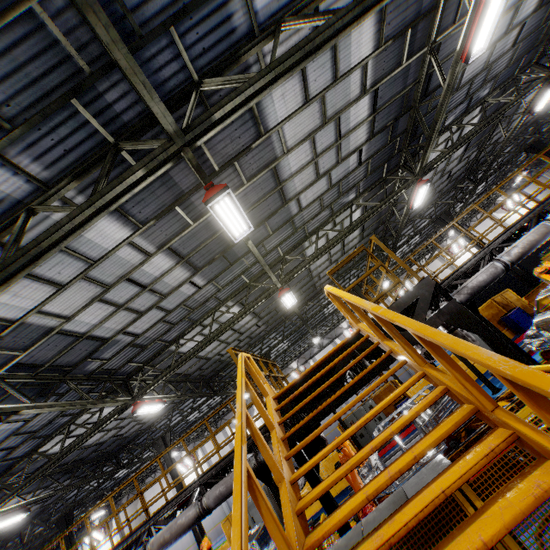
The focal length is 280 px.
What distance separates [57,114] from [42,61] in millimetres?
699

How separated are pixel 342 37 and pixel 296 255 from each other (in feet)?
26.4

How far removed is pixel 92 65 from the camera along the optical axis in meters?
4.16

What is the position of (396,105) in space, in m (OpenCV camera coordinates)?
(4.05, -5.65, 9.16)

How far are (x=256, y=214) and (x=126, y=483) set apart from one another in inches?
391

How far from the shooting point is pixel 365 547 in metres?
2.19

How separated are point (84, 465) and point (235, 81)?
71.1 ft

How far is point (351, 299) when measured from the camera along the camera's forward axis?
13.3ft

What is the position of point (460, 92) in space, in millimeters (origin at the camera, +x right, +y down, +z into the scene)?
(7360, -7258, 10930)

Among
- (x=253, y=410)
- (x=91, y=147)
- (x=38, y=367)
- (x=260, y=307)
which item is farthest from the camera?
(x=253, y=410)

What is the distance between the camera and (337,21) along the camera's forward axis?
4.75 m

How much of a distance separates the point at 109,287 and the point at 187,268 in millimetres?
2280

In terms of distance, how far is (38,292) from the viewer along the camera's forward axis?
21.0ft

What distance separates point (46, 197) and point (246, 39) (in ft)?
15.3

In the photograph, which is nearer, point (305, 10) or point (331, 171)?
point (305, 10)

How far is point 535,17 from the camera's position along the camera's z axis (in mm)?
10242

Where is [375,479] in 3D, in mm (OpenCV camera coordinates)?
(963, 1971, 2645)

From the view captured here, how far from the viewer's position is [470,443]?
8.52m

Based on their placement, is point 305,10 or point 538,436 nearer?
point 538,436

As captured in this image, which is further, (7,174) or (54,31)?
(7,174)

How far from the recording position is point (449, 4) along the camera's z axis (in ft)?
24.2

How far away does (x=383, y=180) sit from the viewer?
12156 millimetres

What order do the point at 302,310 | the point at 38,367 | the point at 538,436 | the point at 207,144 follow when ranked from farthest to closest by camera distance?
the point at 302,310
the point at 38,367
the point at 207,144
the point at 538,436
